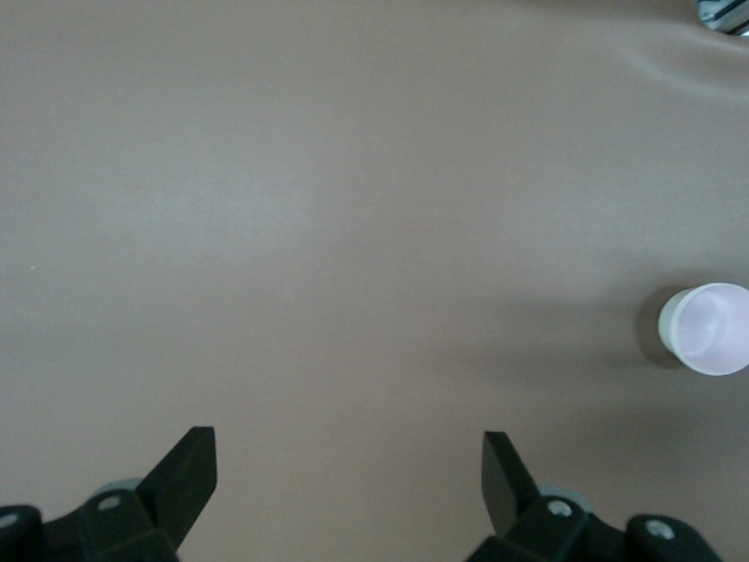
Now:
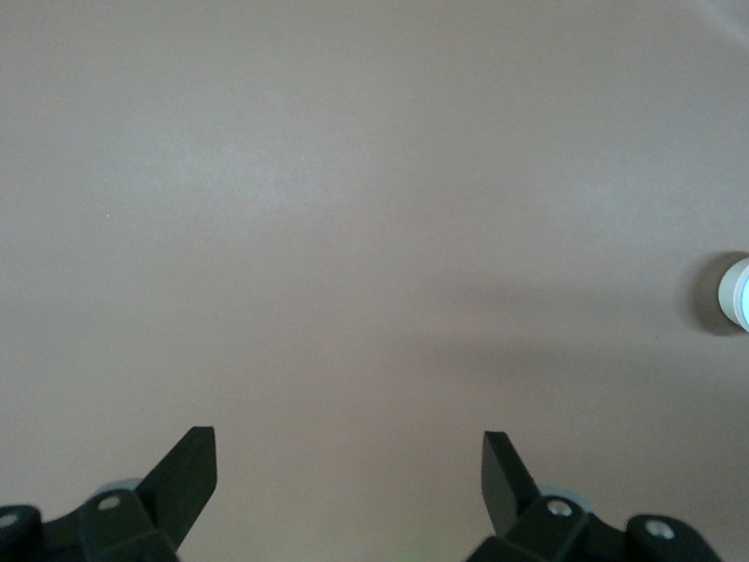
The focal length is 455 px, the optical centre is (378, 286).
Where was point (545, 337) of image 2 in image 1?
[488, 377]
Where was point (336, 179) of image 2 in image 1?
[267, 223]
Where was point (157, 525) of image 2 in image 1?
on the gripper
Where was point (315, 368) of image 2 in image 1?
[252, 416]
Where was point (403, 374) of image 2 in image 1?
[343, 419]
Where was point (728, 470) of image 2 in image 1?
[682, 507]
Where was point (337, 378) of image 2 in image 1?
[276, 426]
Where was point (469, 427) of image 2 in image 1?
[415, 473]
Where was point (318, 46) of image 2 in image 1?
[244, 91]
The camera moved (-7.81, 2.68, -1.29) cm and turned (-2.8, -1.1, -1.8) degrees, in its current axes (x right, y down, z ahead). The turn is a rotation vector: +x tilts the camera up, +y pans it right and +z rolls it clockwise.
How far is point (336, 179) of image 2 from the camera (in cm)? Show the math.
Match in image 1: (267, 223)
Lens distortion: small
With the camera's turn undone = (267, 223) rotated by (2.8, 1.1, 1.8) degrees = (278, 197)
Disparity in x = 278 - 336 = -58 px
Pixels from centre = 278 - 378 = -100 px
Depth = (focal length × move right - pixels from centre × move ahead) / disparity = (455 × (-7.81) - (-100) × (-1.29)) / (-58) = (-3553.55 - 129) / (-58) = -3682.55 / (-58) = 63.5 cm
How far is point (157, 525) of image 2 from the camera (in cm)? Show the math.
Match in image 1: it moves with the camera, so can't triangulate
Depth ≈ 11.6 cm
